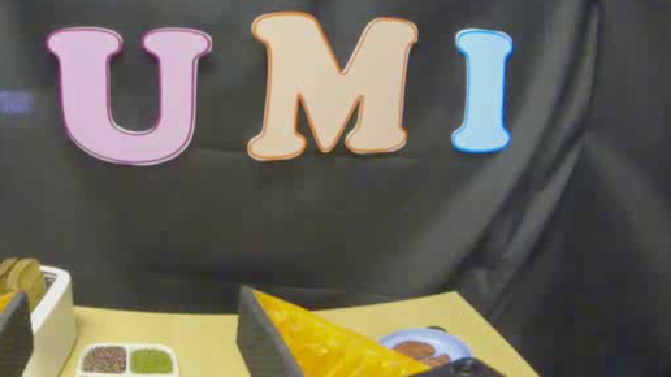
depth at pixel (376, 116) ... 34 inches
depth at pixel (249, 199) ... 33 inches
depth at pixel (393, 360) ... 4 inches
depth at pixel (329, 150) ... 33 inches
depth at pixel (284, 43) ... 29 inches
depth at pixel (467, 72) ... 36 inches
